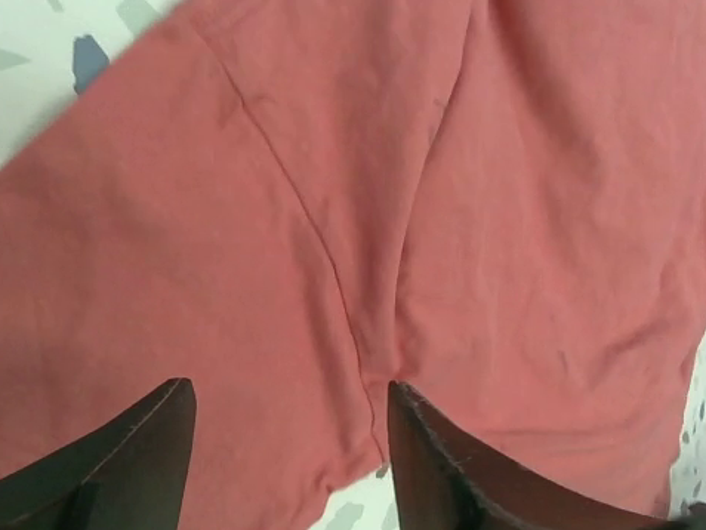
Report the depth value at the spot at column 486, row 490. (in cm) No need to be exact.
approx. 8 cm
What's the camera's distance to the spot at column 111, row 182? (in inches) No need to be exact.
approx. 8 in
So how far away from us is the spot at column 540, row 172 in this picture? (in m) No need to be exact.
approx. 0.38 m
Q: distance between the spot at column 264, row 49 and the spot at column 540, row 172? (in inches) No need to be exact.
approx. 8 in
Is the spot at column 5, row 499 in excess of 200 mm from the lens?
no
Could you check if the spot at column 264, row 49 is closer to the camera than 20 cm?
no
